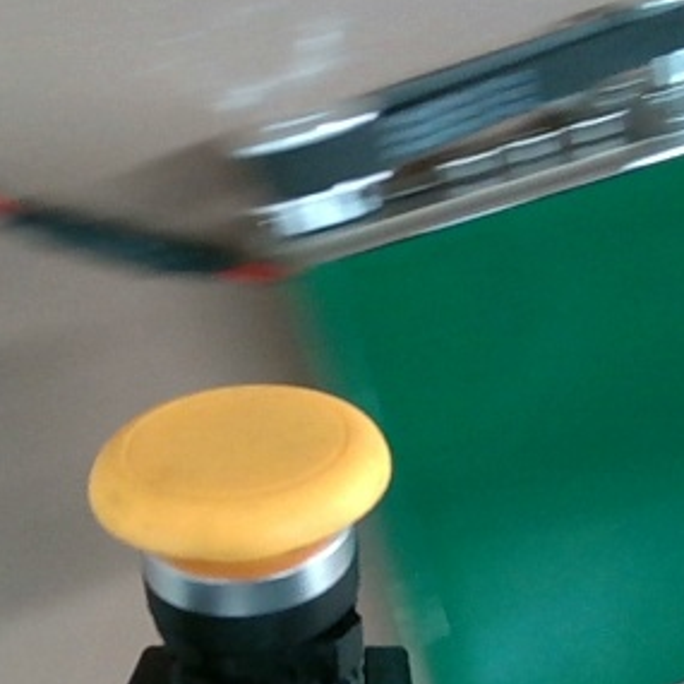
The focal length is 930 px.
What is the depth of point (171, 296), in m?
0.264
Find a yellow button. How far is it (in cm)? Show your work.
Position in the image: (234, 476)
Edges: (90, 482), (387, 482)
Span in pixels = 387 − 90 = 297 px
True span ≈ 3.6 cm
Depth = focal length × true span / span in pixels = 930 × 3.6 / 297 = 11.3 cm
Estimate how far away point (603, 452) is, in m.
0.225
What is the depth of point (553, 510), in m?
0.229
